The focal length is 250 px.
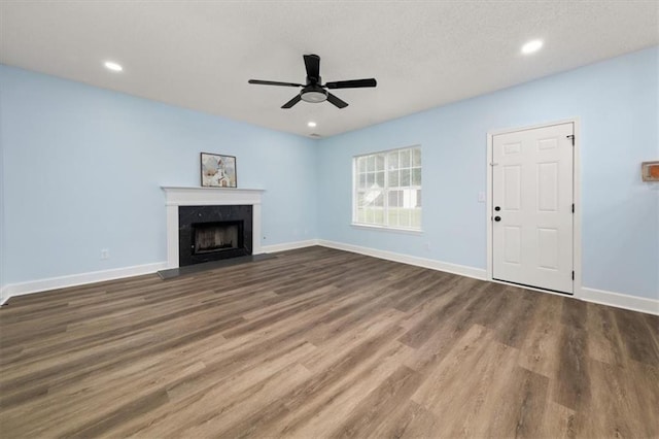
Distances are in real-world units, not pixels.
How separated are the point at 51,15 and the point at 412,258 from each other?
5.30m

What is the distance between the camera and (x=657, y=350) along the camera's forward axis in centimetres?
193

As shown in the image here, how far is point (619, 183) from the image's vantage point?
8.94ft

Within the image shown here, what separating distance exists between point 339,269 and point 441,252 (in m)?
1.76

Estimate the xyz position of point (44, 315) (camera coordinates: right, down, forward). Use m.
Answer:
(-2.92, 0.99, 2.54)

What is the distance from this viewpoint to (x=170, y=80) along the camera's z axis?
11.0 feet

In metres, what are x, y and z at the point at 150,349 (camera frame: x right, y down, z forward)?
(-1.43, 1.04, 1.98)

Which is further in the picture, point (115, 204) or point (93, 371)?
point (115, 204)

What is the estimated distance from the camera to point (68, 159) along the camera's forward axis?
3369mm

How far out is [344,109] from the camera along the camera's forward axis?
432 centimetres

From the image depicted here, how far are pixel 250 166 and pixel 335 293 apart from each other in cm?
344

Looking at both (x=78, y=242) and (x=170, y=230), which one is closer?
(x=78, y=242)

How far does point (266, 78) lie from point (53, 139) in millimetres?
2929

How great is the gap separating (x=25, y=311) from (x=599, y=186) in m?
6.48

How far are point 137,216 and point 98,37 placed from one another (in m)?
2.44

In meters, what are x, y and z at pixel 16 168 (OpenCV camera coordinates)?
(-3.87, -0.63, 3.06)

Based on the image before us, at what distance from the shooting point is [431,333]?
7.30ft

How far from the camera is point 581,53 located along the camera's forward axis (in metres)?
2.65

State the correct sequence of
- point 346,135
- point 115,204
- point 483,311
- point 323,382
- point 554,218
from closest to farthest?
point 323,382
point 483,311
point 554,218
point 115,204
point 346,135

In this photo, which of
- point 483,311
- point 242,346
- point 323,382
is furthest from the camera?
point 483,311

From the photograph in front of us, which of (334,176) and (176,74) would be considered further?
(334,176)

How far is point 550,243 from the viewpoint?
10.5 feet

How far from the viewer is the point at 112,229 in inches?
147
